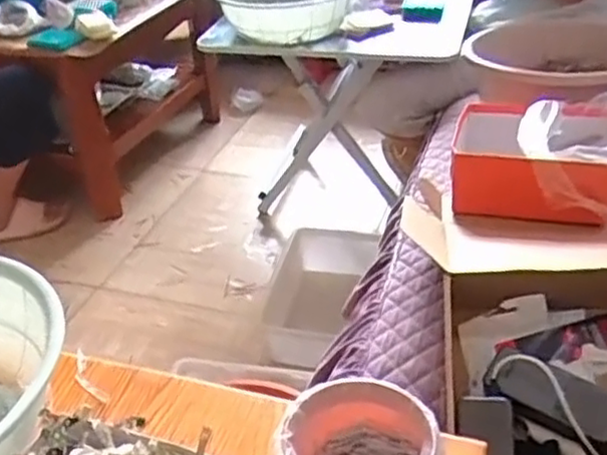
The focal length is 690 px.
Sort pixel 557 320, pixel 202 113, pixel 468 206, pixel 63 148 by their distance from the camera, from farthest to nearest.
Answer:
pixel 202 113 → pixel 63 148 → pixel 468 206 → pixel 557 320

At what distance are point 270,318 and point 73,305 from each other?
1.646 ft

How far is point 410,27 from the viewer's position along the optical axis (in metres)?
1.620

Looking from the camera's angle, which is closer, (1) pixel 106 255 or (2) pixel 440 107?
(2) pixel 440 107

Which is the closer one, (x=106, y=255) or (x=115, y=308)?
(x=115, y=308)

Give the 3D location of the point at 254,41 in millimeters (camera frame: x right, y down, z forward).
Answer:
(-110, -412, 1526)

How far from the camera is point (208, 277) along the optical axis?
172.1cm

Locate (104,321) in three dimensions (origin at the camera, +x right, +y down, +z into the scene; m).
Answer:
(-0.473, 0.223, 1.614)

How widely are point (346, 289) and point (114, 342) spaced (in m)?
0.558

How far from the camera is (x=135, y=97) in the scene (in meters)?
2.258

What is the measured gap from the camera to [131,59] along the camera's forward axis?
87.75 inches

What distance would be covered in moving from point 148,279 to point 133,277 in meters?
0.038

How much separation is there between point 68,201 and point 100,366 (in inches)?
51.44

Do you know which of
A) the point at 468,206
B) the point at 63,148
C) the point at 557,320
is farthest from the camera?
the point at 63,148

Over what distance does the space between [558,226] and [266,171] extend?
45.78 inches

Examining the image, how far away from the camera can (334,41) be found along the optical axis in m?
1.524

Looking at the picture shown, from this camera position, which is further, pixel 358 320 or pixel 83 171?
pixel 83 171

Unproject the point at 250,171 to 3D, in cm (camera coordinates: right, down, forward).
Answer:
(-16.0, -16.7, 205.7)

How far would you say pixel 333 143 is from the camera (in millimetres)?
2007

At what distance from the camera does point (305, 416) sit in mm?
553

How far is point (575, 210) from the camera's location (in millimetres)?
1000

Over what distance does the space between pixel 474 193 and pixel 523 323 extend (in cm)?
27.8

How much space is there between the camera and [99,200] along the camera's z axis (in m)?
1.926
